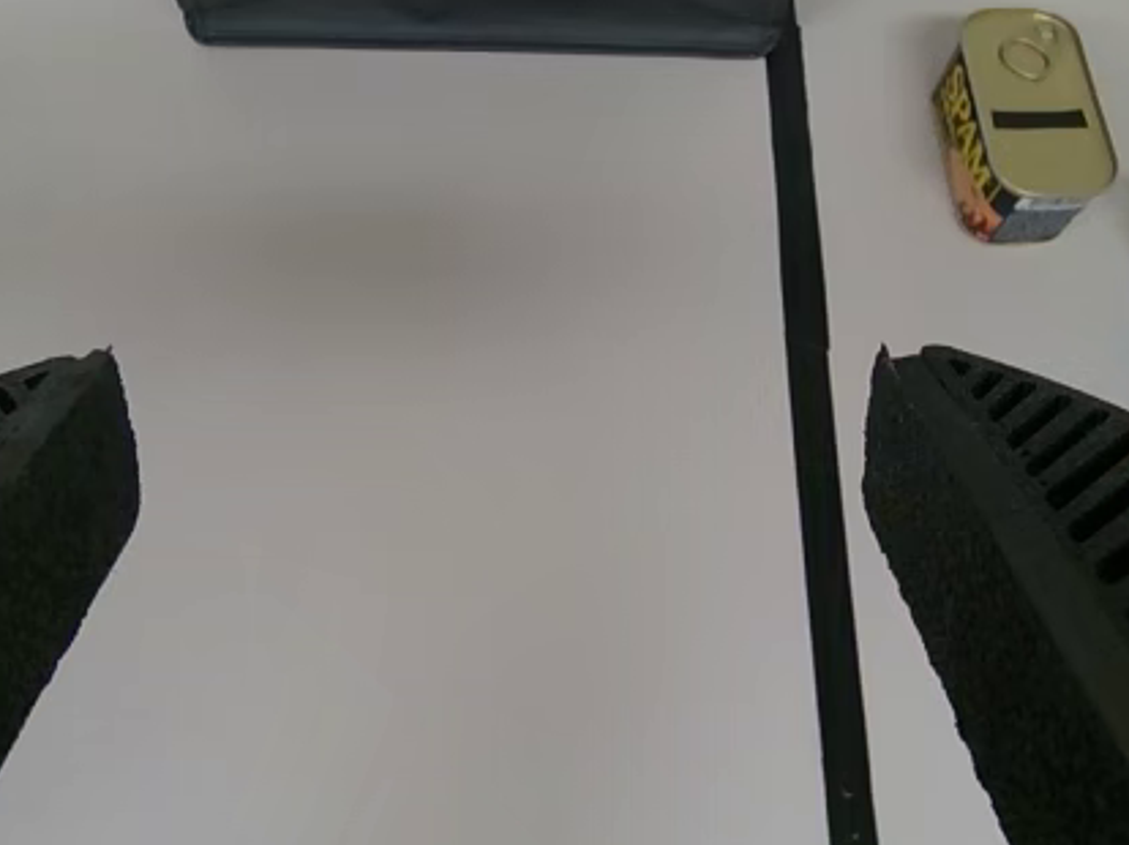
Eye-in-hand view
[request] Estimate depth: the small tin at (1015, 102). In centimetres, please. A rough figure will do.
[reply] Roughly 47 centimetres.
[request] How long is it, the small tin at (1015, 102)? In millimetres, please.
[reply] Roughly 110 millimetres.
